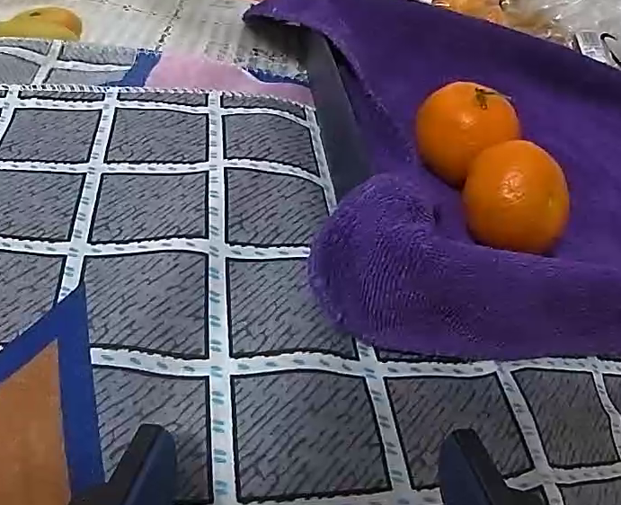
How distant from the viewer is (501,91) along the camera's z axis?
301 mm

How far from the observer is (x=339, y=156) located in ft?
0.67

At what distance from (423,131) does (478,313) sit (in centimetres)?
8.9

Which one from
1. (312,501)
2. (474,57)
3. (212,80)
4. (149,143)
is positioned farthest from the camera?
(474,57)

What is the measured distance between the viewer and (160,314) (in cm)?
14.0

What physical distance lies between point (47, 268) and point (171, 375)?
51 millimetres

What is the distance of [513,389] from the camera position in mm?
152

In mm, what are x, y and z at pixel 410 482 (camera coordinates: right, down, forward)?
(24, 56, 125)

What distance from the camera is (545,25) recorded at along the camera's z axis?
1.178ft

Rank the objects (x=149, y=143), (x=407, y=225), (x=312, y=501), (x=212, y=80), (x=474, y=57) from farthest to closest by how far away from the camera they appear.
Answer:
1. (x=474, y=57)
2. (x=212, y=80)
3. (x=149, y=143)
4. (x=407, y=225)
5. (x=312, y=501)

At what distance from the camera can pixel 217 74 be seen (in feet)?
0.79

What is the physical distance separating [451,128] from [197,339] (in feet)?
0.40

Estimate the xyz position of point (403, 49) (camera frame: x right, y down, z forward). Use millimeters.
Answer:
(50, -110, 282)

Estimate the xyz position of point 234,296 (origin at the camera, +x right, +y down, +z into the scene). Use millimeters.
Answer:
(-21, 12, 150)

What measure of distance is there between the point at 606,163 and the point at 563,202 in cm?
13.2

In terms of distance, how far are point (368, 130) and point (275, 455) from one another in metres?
0.14

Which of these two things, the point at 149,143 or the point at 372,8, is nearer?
the point at 149,143

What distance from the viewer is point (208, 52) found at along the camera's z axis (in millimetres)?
258

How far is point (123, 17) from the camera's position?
268mm

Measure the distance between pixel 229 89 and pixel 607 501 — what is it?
0.21 m

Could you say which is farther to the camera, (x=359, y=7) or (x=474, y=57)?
(x=474, y=57)

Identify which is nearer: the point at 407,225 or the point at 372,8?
the point at 407,225

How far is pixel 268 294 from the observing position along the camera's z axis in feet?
0.50
